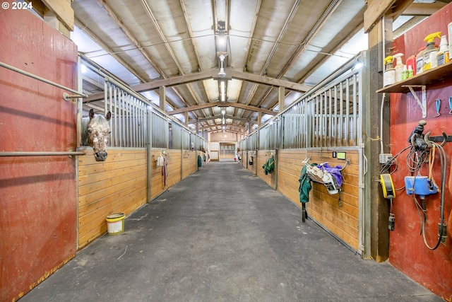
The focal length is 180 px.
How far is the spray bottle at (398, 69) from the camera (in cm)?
151.9
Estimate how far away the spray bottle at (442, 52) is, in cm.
117.7
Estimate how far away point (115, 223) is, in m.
2.428
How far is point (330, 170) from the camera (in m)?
2.182
